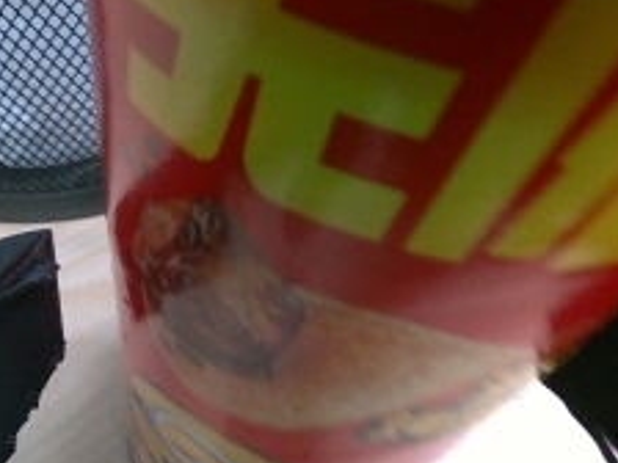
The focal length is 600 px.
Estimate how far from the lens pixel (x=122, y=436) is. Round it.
6 inches
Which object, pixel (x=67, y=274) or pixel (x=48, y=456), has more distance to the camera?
Pixel (x=67, y=274)
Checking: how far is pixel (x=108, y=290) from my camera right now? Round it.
7 inches
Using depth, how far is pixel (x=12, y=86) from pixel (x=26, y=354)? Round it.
4 inches
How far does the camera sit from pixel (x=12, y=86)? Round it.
6 inches
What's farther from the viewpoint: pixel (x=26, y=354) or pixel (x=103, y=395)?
Pixel (x=103, y=395)
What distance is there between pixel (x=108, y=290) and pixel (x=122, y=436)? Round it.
2 inches
